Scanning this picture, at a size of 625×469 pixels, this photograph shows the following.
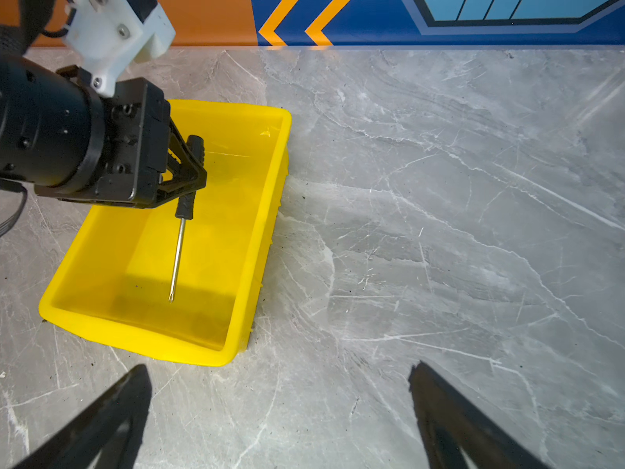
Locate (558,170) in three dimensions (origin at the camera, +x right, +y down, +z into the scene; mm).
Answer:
(280, -70, 340)

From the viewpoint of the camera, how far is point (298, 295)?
0.924 feet

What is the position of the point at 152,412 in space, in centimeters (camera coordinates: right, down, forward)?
(-15.3, 15.9, 23.8)

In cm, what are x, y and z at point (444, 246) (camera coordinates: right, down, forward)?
(14.0, 1.1, 30.4)

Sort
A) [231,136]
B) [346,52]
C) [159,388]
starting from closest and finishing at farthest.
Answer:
[159,388] < [231,136] < [346,52]

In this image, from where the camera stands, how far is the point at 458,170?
341mm

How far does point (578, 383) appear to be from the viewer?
25.7 centimetres

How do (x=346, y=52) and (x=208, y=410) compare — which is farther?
(x=346, y=52)

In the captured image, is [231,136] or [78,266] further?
[231,136]

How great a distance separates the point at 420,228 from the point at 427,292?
0.07 m

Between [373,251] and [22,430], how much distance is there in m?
0.39

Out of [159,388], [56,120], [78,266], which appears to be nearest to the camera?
[56,120]

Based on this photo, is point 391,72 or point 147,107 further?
point 391,72

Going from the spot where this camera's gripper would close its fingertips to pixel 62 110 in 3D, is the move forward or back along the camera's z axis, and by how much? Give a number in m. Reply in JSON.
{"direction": "forward", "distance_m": 0.018}

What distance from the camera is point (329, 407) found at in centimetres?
24.5

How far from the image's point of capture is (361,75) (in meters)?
0.41

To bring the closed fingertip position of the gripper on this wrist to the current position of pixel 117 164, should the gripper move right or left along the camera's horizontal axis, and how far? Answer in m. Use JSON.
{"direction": "left", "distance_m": 0.096}

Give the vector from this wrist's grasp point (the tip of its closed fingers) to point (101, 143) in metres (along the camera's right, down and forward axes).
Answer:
(-0.102, -0.094, 0.034)

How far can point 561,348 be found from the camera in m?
0.27

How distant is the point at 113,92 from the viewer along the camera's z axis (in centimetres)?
13.8

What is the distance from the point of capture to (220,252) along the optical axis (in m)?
0.29

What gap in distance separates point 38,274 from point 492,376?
501 millimetres

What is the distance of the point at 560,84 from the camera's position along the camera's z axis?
1.286ft

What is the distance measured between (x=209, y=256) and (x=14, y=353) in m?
0.23

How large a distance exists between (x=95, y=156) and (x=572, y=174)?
461 mm

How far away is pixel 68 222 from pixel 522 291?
1.746 feet

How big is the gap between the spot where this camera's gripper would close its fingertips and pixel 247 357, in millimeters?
184
